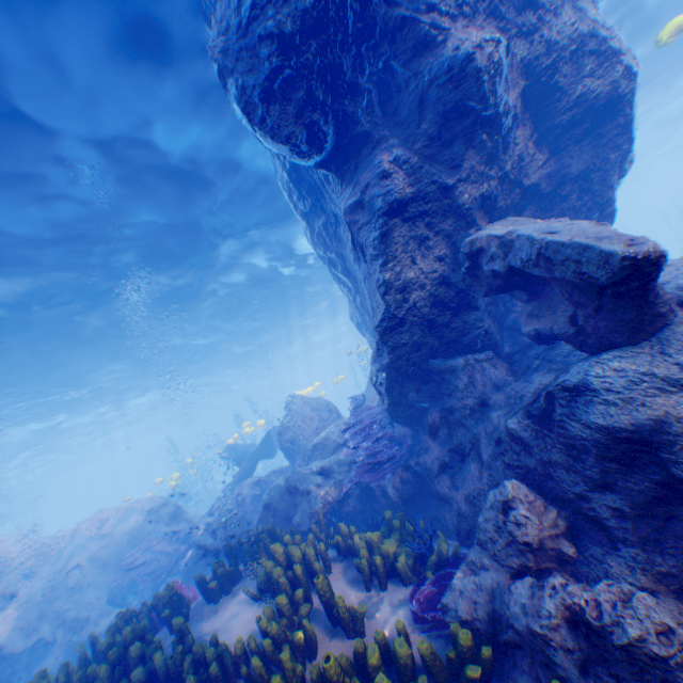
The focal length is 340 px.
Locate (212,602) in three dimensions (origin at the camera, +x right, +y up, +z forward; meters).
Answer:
(-2.45, -4.98, 6.51)

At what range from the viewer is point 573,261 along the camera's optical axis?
11.7 feet

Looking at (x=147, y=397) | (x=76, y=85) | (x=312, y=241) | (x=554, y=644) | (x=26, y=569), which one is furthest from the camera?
(x=147, y=397)

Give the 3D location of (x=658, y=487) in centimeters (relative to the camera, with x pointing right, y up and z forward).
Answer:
(306, -140, 329)

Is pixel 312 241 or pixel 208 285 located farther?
pixel 208 285

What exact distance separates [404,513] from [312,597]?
274cm

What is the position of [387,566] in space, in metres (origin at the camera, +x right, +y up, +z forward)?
(0.72, -3.50, 5.32)

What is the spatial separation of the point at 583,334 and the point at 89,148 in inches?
466

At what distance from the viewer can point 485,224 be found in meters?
6.36

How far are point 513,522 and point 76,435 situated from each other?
44346 mm

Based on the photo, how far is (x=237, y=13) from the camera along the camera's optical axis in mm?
5184

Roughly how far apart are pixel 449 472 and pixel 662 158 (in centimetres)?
5969

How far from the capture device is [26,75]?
7.02m

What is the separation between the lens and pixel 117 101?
827 cm

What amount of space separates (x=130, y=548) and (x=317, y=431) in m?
9.81

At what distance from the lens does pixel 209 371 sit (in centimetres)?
3697

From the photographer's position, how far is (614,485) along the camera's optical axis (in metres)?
3.61

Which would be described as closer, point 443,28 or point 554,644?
point 554,644

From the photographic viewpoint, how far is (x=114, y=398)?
98.6 ft

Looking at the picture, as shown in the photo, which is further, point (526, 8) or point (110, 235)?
point (110, 235)

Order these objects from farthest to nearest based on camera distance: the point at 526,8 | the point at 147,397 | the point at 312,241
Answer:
the point at 147,397, the point at 312,241, the point at 526,8

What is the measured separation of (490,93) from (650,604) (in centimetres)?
664

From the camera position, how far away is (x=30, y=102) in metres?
7.48
